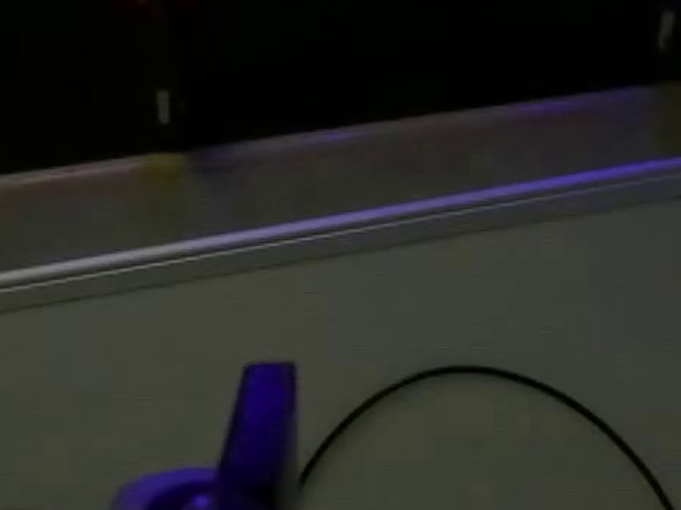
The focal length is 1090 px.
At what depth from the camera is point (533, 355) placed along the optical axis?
544mm

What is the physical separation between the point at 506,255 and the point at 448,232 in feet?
0.10

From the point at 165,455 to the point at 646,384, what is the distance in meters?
0.25

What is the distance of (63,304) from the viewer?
568 mm

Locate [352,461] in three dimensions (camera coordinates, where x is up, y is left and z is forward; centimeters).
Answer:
(-10.7, -0.7, 56.1)

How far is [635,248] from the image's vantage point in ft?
1.75

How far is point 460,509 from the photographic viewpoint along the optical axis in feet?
1.83

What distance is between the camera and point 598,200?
534mm

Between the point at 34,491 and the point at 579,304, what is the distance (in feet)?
0.99

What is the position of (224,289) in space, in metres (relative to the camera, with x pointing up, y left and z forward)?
(-0.018, 0.058, 0.556)

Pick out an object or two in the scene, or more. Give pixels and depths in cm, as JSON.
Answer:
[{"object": "metal rail", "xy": [399, 221], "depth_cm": 54.3}]

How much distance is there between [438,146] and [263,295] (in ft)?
0.39

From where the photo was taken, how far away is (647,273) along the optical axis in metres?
0.54

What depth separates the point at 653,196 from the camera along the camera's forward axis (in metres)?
0.53

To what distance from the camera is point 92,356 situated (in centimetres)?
56.7
